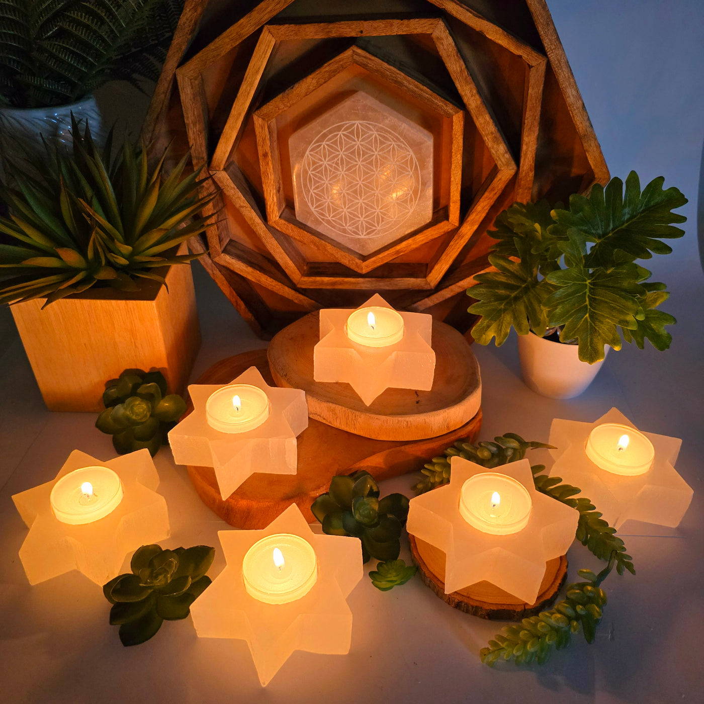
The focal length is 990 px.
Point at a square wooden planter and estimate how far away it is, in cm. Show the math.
Pixel: (110, 339)
Endpoints: (29, 360), (197, 315)
Size in pixels = sqrt((197 - 29)**2 + (360 - 315)**2) = 174 px
True size ~ 11.1 cm
Distance = focal length * true size / size in pixels = 990 * 11.1 / 174 = 63.2 cm
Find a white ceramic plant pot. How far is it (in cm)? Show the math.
Pixel: (554, 367)
Endpoints: (518, 352), (591, 381)
Size in pixels = sqrt((591 - 518)**2 + (381 - 352)**2) = 79 px
True size ~ 5.3 cm
Distance = focal length * true size / size in pixels = 990 * 5.3 / 79 = 66.4 cm
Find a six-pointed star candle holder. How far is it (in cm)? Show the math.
Pixel: (282, 591)
Endpoints: (198, 632), (361, 553)
Size in pixels = sqrt((361 - 198)**2 + (632 - 553)**2) = 181 px
True size ~ 9.1 cm
Distance = focal length * true size / size in pixels = 990 * 9.1 / 181 = 49.8 cm
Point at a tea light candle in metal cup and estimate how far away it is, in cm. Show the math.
Pixel: (279, 568)
Endpoints: (244, 584), (315, 554)
Size in pixels = sqrt((315 - 244)**2 + (584 - 554)**2) = 77 px
True size ~ 3.9 cm
Distance = focal length * true size / size in pixels = 990 * 3.9 / 77 = 50.1 cm
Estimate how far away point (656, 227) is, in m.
0.583
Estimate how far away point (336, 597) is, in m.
0.496
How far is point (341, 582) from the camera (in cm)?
50.6
